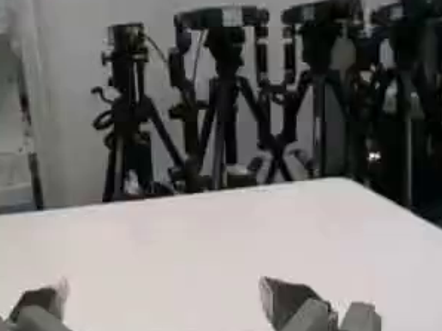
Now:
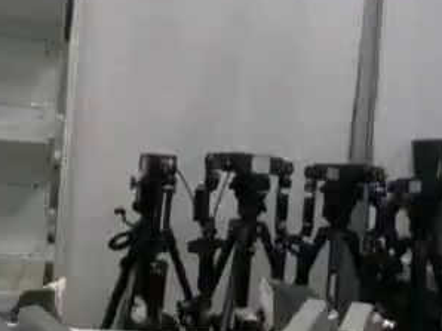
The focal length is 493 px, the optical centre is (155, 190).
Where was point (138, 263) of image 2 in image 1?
[122, 139]
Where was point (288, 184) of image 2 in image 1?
[265, 33]
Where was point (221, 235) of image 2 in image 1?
[202, 96]
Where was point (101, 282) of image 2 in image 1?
[94, 162]
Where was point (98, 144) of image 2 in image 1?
[66, 25]
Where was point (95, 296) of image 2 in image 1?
[91, 176]
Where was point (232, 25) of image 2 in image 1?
out of view
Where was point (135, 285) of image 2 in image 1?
[123, 161]
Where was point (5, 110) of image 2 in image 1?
out of view
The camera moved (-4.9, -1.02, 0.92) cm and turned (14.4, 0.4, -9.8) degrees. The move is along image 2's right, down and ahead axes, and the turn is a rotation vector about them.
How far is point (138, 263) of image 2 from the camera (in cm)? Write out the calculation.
In image 1: (122, 139)
Lens distortion: small
Corrected for the turn = (122, 139) rotated by (-14.4, -0.4, 9.8) degrees = (117, 258)
Parallax in x = 117 − 138 = -21 px
Pixels from centre = 117 − 155 = -38 px
Depth = (focal length × move right − pixels from centre × move ahead) / parallax = (493 × (-4.9) − (-38) × 0.92) / (-21) = (-2415.7 − (-34.96)) / (-21) = -2380.74 / (-21) = 113.4 cm
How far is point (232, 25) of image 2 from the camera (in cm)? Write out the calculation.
In image 1: out of view, so can't triangulate
Estimated depth ≈ 175.7 cm
